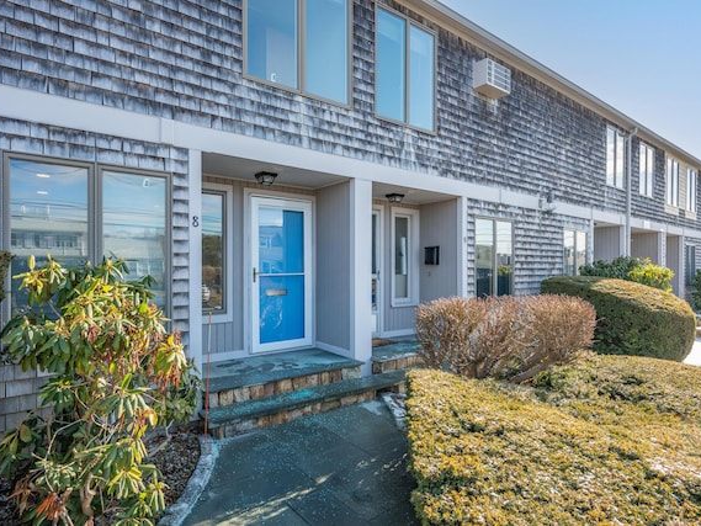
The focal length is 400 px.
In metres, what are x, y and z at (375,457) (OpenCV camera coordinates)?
(0.21, 1.68, 3.51)

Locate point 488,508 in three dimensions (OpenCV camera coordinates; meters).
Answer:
(0.64, 1.14, 1.90)

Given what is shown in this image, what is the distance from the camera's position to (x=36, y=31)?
3.25 metres

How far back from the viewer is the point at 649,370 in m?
4.04

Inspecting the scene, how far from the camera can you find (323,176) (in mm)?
5298

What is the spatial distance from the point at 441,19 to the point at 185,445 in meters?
6.74

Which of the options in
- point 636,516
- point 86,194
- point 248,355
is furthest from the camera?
point 248,355

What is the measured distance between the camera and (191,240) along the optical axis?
409 centimetres

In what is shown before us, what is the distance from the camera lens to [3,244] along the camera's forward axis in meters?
3.14

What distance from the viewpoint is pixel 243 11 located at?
438cm

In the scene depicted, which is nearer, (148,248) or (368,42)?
(148,248)

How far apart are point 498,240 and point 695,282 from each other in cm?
1034

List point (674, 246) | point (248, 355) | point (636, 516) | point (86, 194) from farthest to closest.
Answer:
point (674, 246)
point (248, 355)
point (86, 194)
point (636, 516)

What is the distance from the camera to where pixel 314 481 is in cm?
312

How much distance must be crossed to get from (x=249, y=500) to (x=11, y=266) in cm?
263

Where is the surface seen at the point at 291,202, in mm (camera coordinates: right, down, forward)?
(-875, -888, 5938)

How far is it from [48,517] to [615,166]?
1272 cm

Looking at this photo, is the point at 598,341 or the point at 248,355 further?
the point at 598,341

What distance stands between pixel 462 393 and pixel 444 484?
1.19 meters

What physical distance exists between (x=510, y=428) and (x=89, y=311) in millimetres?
2626

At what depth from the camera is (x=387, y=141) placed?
19.0 ft

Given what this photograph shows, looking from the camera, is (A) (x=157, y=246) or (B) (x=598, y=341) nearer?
(A) (x=157, y=246)

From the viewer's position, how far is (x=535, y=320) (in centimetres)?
442
